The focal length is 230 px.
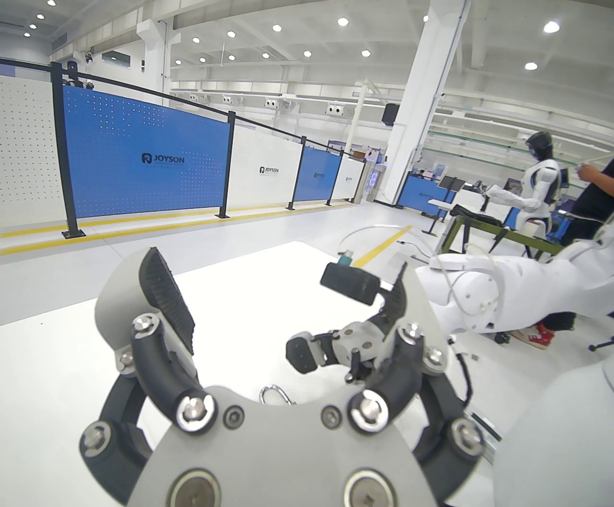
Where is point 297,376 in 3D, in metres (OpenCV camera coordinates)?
(0.012, 0.196, 0.371)

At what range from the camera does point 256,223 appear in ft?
9.324

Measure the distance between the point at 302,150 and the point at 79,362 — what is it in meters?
3.674

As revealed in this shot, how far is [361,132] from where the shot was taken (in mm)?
5929

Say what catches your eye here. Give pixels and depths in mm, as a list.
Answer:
- shackle [272, 393]: 335 mm

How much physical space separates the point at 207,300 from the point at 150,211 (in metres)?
2.048

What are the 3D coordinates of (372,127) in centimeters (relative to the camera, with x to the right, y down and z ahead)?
(211.3, -330.6, 579.9)

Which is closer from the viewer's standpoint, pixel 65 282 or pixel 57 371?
pixel 57 371

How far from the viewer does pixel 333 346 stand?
0.997 feet

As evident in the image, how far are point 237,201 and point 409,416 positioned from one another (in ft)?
9.517

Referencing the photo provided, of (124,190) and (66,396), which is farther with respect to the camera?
(124,190)

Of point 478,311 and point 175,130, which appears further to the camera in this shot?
point 175,130

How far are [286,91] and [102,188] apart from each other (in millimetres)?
5976

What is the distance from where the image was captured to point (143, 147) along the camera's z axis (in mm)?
1848

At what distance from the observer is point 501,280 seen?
0.877 ft

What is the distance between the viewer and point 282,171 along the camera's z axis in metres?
3.365

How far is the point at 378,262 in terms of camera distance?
2718 millimetres

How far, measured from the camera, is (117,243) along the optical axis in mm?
1710
